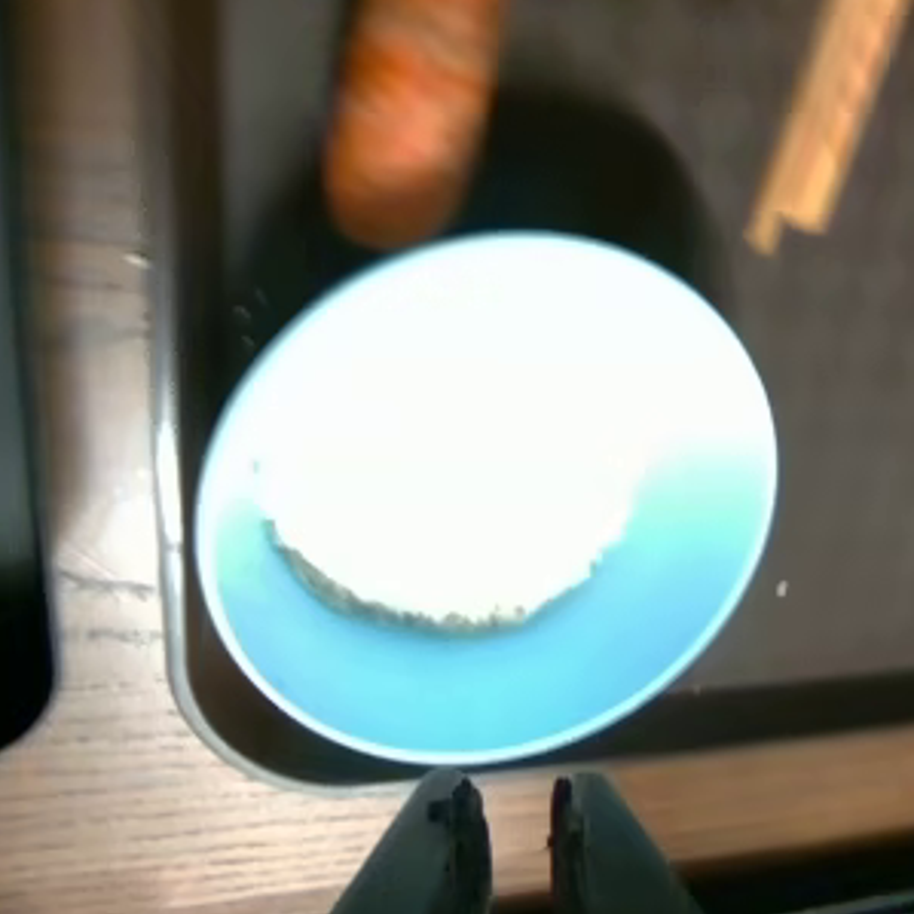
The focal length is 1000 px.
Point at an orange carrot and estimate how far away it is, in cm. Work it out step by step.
Pixel: (420, 59)
Edge pixels: (346, 63), (490, 92)
Apparent size = √((490 − 346)² + (92 − 63)²) = 147 px
True size ≈ 2.7 cm
Depth = focal length × true size / apparent size = 1000 × 2.7 / 147 = 18.4 cm
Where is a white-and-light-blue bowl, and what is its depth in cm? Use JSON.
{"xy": [432, 698], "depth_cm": 23.4}
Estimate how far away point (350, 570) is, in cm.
23.4
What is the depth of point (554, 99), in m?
0.213
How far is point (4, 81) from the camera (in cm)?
18.5
